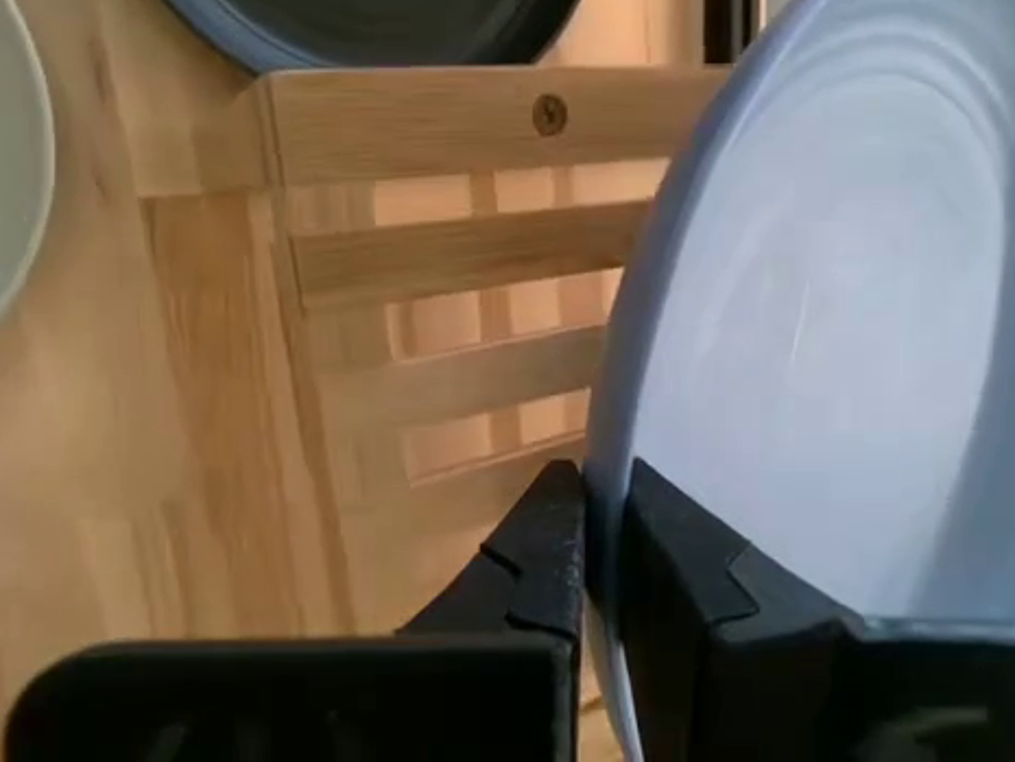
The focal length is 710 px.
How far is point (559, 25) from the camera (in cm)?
29.7
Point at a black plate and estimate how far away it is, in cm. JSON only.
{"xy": [284, 20], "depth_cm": 26.2}
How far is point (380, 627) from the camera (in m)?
0.155
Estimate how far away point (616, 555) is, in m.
0.088
